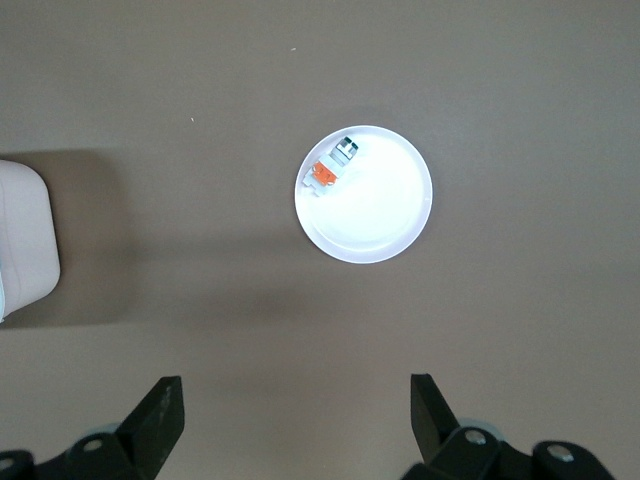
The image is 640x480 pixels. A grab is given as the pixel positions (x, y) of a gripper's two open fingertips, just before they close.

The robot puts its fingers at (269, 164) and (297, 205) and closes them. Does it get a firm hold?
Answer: No

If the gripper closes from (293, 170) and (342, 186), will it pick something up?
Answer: Yes

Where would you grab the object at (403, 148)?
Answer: [[289, 178], [348, 182]]

